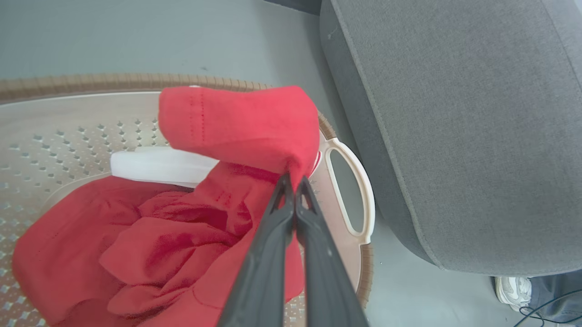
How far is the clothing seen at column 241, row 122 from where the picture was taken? 0.100 m
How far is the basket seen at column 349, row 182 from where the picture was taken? 0.447 m
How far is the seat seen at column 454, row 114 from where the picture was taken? 0.266 m
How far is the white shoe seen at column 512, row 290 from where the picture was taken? 0.653 m
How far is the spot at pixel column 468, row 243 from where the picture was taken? 0.289 m
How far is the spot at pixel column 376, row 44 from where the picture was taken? 0.315 m
